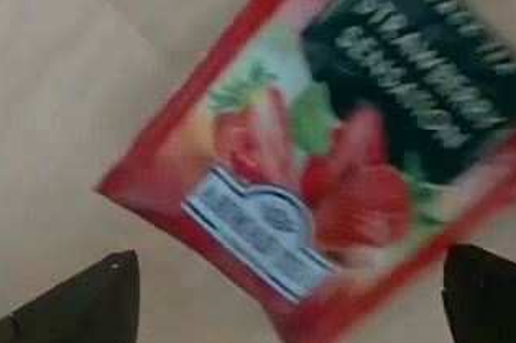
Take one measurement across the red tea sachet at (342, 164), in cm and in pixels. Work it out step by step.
Real size ≈ 7.5 cm
Endpoints: (240, 284), (474, 9)
Size in pixels = sqrt((474 - 240)^2 + (284 - 9)^2) = 361 px
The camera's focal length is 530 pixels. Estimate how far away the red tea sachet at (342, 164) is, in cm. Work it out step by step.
Distance = focal length * real size / size in pixels = 530 * 7.5 / 361 = 11.0 cm
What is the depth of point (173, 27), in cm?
10.8
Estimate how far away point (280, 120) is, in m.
0.11
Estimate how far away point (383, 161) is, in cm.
10.8
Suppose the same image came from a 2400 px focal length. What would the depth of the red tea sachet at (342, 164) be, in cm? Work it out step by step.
Distance = focal length * real size / size in pixels = 2400 * 7.5 / 361 = 49.9 cm
